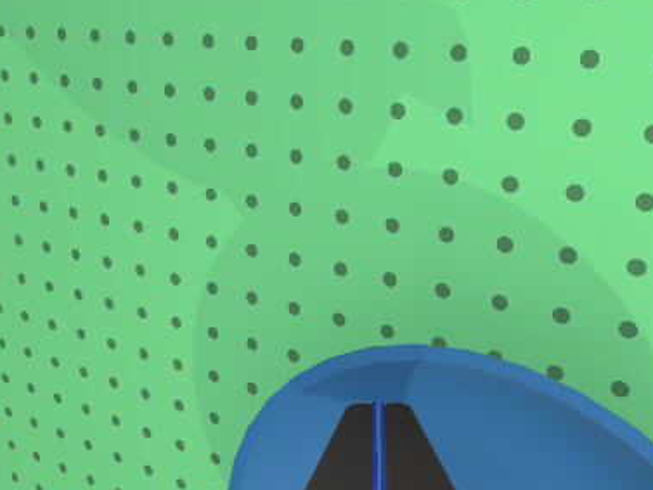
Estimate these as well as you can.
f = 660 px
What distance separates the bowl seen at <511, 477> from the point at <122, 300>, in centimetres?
Roughly 10.9 centimetres.

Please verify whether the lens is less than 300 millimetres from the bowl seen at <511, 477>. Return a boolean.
true

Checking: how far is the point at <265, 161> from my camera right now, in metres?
Its depth is about 0.148 metres.

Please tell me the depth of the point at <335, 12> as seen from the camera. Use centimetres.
Somewhere near 13.0 centimetres.

